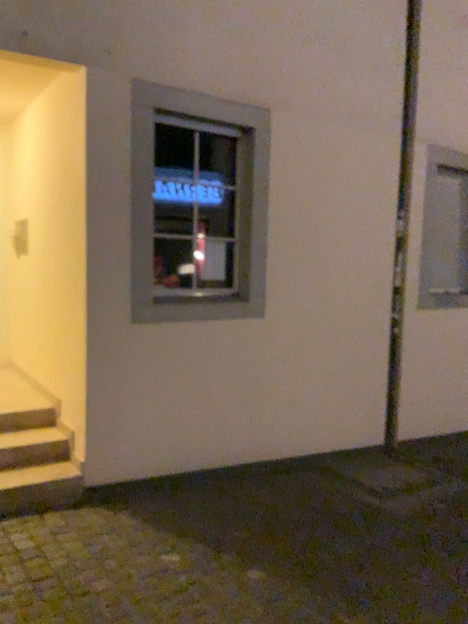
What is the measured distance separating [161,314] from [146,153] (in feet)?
3.41

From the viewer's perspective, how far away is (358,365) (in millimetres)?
4609

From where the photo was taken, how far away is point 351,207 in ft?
14.5

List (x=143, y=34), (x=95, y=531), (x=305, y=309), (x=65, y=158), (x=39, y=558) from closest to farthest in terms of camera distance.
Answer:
(x=39, y=558)
(x=95, y=531)
(x=143, y=34)
(x=65, y=158)
(x=305, y=309)

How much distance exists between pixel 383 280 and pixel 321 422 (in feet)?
4.46

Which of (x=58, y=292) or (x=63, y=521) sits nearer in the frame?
(x=63, y=521)

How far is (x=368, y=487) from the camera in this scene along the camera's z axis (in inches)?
158

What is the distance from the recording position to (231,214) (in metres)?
3.93

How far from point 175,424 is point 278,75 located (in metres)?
2.63

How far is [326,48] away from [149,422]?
3121 mm

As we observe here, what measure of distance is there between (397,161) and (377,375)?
1.92 m

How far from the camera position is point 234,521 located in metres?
3.17

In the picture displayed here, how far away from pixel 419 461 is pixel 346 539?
2.01 metres

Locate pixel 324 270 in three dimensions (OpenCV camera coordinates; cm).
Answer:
(74, -28, 430)

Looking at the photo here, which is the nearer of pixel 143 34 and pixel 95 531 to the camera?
pixel 95 531

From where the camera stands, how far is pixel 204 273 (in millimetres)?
3818

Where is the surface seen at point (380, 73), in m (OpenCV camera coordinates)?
(1.25, -1.97, 4.46)

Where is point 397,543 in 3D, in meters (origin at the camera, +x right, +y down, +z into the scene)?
(0.97, 1.40, 3.10)

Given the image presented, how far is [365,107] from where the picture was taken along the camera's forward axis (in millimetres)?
4406

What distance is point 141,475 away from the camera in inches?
140

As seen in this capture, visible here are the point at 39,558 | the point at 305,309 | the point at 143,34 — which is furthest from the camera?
the point at 305,309

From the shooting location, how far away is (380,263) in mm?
4656

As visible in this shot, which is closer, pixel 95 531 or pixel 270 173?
pixel 95 531
